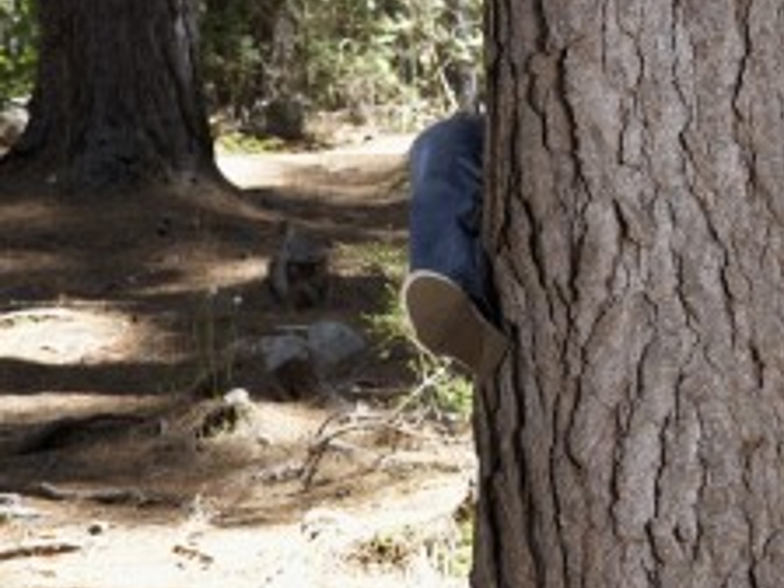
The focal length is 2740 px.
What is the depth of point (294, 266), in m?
10.195
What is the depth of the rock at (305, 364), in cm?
899.2
